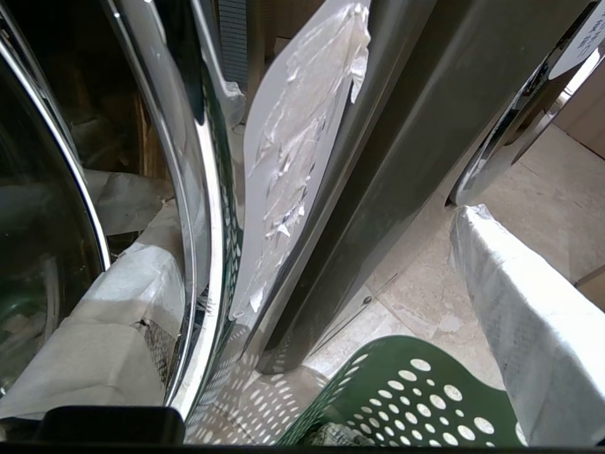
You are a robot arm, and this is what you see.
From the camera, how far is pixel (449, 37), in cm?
About 21.2 centimeters.
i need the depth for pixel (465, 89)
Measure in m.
About 0.253 meters.
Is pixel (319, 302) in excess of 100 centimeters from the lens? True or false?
False
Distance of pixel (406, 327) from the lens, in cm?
It's 82.2 centimeters away.
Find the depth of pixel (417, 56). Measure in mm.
Maybe 222 millimeters.
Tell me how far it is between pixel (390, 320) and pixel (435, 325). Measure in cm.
About 10.0 centimeters apart.
